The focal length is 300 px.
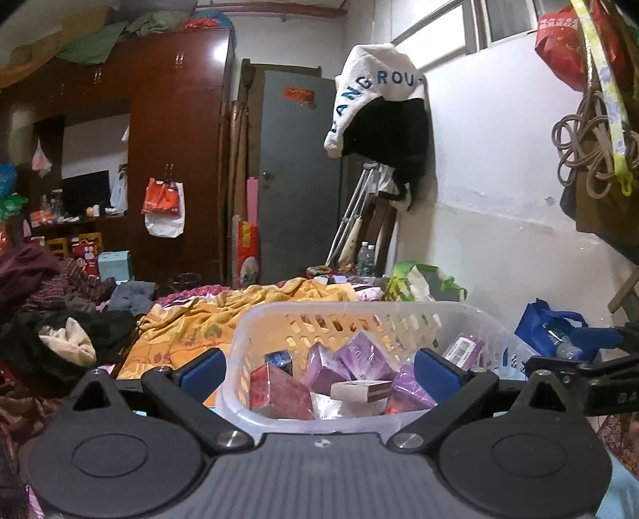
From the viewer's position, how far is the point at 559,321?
609mm

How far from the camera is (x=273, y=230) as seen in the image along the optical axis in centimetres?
265.7

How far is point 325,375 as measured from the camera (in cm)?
27.7

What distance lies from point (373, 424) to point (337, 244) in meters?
1.90

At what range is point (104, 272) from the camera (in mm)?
1962

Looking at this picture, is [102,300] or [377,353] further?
[102,300]

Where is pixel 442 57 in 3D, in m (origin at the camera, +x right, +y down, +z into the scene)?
(0.576, -1.061, 1.004)

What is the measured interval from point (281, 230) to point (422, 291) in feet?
6.51

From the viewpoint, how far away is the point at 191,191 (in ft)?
6.89

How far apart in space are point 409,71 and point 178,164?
5.786ft

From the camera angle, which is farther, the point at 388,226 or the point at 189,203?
the point at 189,203

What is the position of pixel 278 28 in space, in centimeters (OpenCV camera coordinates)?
(-41.0, -256.1, 215.1)

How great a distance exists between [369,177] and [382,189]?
403mm

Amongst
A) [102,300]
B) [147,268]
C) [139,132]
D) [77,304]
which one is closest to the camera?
[77,304]

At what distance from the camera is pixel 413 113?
1173 mm

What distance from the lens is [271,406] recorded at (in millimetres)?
210

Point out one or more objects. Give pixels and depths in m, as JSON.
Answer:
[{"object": "basket", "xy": [359, 315], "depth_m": 0.341}]

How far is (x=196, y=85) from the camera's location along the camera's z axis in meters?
1.80
